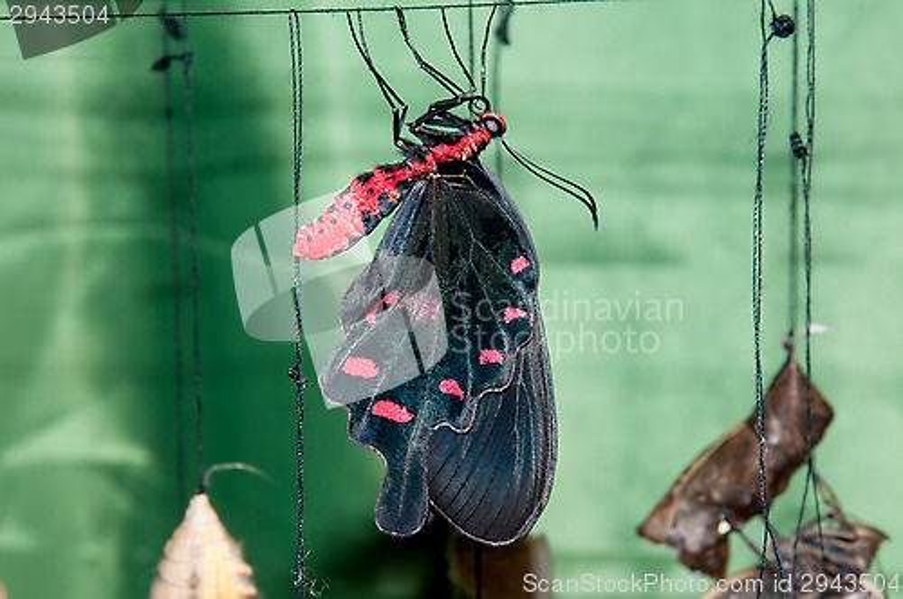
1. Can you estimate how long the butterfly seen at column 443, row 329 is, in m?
It's about 0.058 m long.
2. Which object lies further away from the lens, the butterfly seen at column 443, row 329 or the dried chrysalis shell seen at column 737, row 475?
The dried chrysalis shell is the farther one.
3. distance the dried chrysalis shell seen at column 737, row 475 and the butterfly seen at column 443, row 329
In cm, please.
About 6.4 cm.
